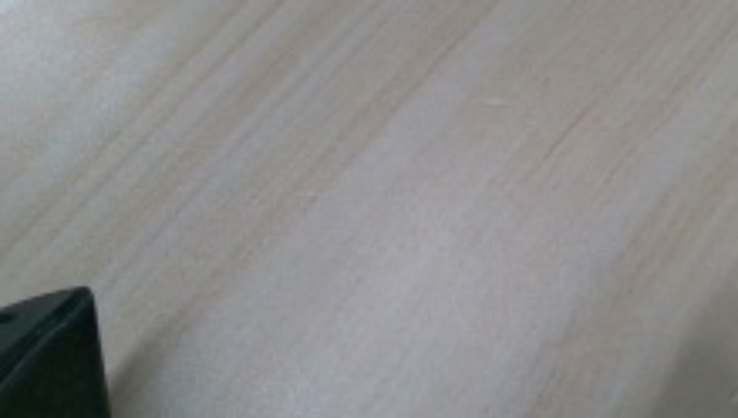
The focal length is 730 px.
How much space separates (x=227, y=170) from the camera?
11.9 centimetres

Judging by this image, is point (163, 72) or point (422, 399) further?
point (163, 72)

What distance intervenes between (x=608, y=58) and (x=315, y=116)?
0.052 metres

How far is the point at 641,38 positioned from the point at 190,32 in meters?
0.081

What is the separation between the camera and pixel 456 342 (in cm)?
10.3

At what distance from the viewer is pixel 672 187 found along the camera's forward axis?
0.379 feet

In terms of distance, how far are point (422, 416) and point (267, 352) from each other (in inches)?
0.94

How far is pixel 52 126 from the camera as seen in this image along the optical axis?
0.407 ft

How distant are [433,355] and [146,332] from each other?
4.2 cm

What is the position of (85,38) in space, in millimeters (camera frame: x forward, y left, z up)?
(134, 50, 30)

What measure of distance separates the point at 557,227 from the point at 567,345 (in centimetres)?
1.9

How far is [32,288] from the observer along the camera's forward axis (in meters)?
0.109

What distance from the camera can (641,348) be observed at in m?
0.102

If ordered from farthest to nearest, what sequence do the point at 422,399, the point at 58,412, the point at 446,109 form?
the point at 446,109 > the point at 422,399 > the point at 58,412

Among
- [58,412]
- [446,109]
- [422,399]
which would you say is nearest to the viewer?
[58,412]

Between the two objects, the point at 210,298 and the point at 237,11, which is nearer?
the point at 210,298

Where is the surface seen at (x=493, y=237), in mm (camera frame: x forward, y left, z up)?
(112, -19, -5)

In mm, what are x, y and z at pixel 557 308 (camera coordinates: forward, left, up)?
(106, -28, -15)

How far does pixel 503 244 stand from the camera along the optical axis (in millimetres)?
111

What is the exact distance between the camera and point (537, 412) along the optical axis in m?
0.098

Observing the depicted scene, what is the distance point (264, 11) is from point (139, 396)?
0.073 m

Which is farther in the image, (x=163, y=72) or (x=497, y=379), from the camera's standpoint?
(x=163, y=72)

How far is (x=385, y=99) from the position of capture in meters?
0.126
